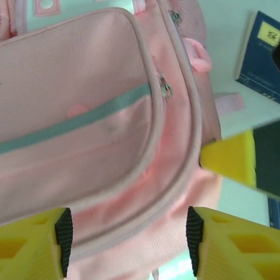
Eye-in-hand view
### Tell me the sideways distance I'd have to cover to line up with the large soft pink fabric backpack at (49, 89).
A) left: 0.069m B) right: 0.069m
A

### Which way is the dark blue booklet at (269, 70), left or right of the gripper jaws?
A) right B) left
A

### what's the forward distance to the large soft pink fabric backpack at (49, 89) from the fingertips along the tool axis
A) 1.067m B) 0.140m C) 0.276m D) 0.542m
B

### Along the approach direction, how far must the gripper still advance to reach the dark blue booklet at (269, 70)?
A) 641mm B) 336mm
B

